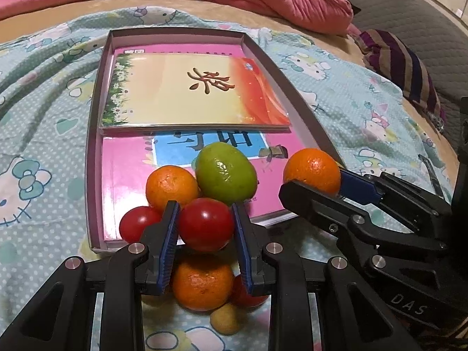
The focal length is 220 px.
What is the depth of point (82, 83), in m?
0.22
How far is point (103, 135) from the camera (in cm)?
18.5
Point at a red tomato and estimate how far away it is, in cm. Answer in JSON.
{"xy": [205, 223], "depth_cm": 9.9}
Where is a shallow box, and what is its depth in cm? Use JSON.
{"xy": [289, 92], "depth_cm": 25.3}
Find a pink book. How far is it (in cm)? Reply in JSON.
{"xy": [129, 178], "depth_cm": 16.6}
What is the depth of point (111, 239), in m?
0.13
